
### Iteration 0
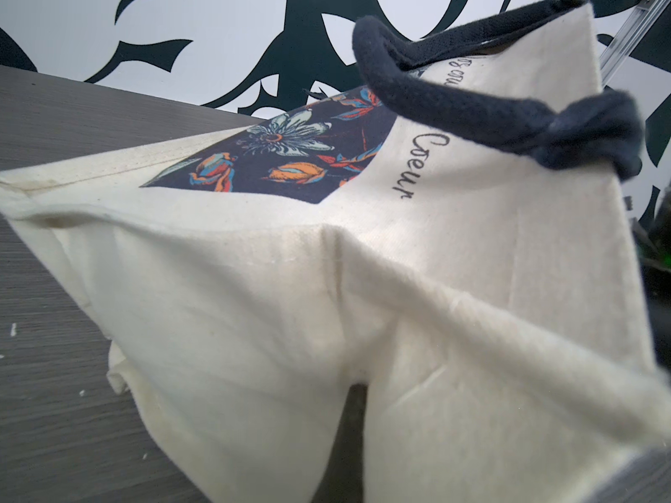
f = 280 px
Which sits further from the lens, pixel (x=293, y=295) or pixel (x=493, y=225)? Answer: pixel (x=293, y=295)
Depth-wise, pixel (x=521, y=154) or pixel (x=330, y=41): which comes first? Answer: pixel (x=521, y=154)
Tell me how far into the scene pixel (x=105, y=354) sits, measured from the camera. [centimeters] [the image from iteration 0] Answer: 21.6
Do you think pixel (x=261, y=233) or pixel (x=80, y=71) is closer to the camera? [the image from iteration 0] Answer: pixel (x=261, y=233)

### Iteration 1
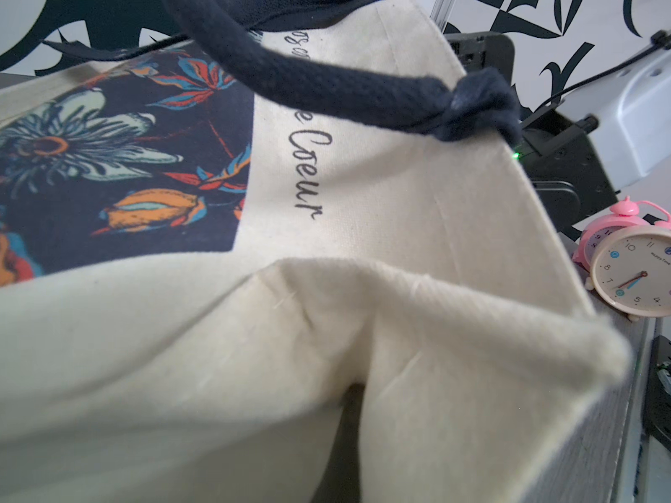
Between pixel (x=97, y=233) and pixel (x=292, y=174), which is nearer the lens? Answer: pixel (x=97, y=233)
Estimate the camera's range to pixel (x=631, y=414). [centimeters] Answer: 27.3

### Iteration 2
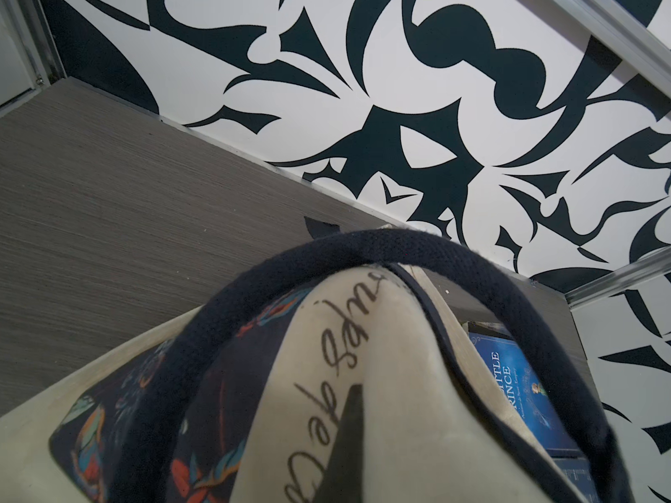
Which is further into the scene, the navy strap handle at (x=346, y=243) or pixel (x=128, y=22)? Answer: pixel (x=128, y=22)
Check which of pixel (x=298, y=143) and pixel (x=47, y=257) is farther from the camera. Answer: pixel (x=298, y=143)
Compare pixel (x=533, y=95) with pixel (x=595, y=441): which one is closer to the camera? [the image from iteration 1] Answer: pixel (x=595, y=441)
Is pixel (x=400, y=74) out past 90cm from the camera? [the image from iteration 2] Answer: No.
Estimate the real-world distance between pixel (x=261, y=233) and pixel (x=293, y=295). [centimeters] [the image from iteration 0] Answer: 2.1
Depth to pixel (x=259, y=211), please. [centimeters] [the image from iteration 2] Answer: 48.4
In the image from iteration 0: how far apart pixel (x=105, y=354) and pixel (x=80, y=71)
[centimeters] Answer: 44.7
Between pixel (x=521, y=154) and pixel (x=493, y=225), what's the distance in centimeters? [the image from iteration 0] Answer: 1.8
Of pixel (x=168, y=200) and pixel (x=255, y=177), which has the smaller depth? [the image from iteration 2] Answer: pixel (x=168, y=200)
